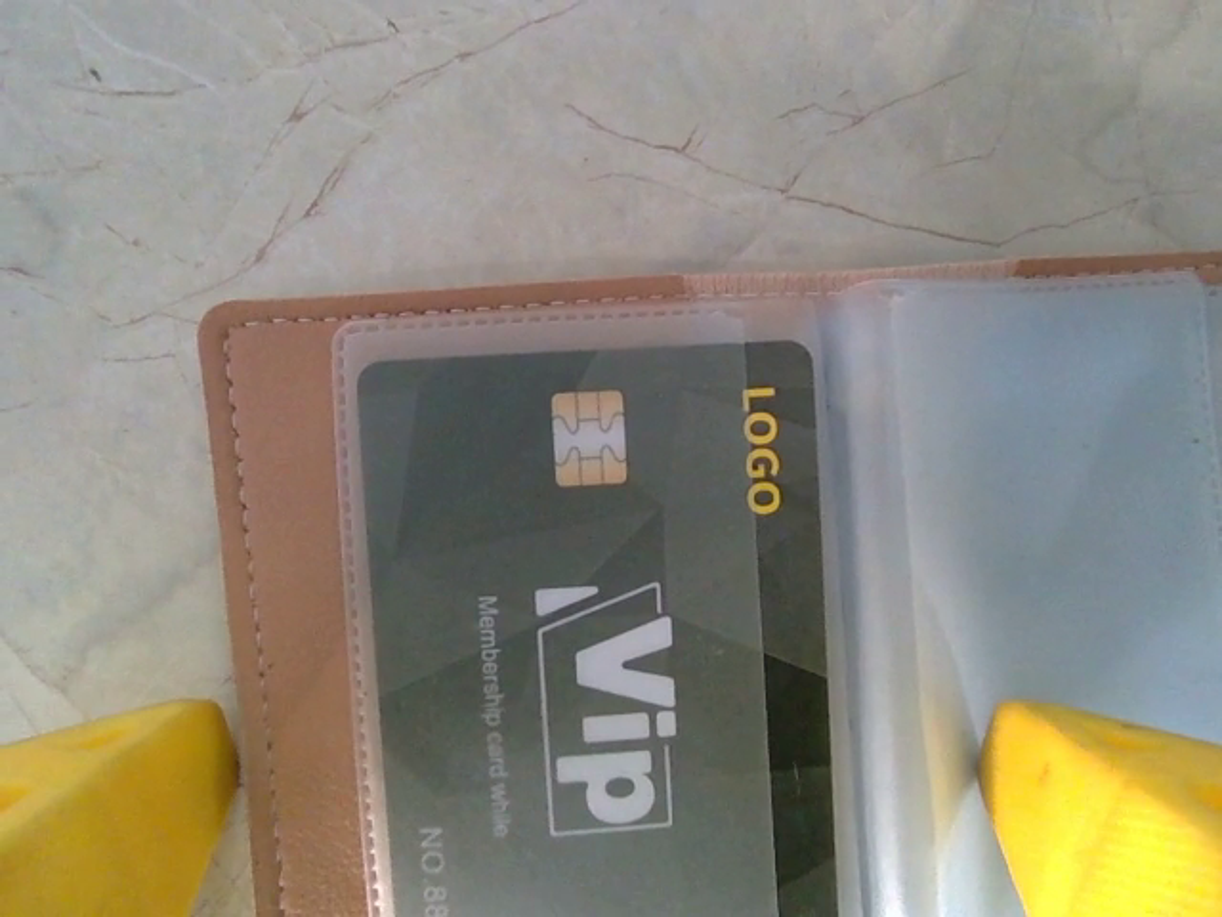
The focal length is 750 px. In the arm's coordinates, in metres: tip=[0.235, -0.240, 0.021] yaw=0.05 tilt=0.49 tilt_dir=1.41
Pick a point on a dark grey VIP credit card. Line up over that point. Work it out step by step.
Dark grey VIP credit card: at (592, 631)
Where the gripper would land: (606, 744)
Gap right in the image ≈ -0.001 m
Gap up in the image ≈ 0.015 m
Image right, in the arm's axes = (cos(yaw), sin(yaw)) = (cos(0.05), sin(0.05)) = (0.999, 0.050)
Image up, in the arm's axes = (-sin(yaw), cos(yaw)) = (-0.050, 0.999)
Move = gap right × image right + gap up × image up = -0.001 × (0.999, 0.050) + 0.015 × (-0.050, 0.999) = (-0.002, 0.015) m
Target = tip + move = (0.235, -0.240) + (-0.002, 0.015) = (0.233, -0.225) m
Length of the move = √((-0.002)² + 0.015²) = 0.015 m
Lined up already (within 0.02 m)? 0.015 < 0.02, so yes
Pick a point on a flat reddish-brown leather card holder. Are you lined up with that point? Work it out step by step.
Flat reddish-brown leather card holder: at (287, 574)
Where the gripper would land: (606, 744)
Gap right in the image ≈ -0.038 m
Gap up in the image ≈ 0.022 m
Image right, in the arm's axes = (cos(yaw), sin(yaw)) = (cos(0.05), sin(0.05)) = (0.999, 0.050)
Image up, in the arm's axes = (-sin(yaw), cos(yaw)) = (-0.050, 0.999)
Move = gap right × image right + gap up × image up = -0.038 × (0.999, 0.050) + 0.022 × (-0.050, 0.999) = (-0.039, 0.020) m
Target = tip + move = (0.235, -0.240) + (-0.039, 0.020) = (0.196, -0.220) m
Length of the move = √((-0.039)² + 0.020²) = 0.044 m
Lined up (within 0.02 m)? 0.044 ≥ 0.02, so no
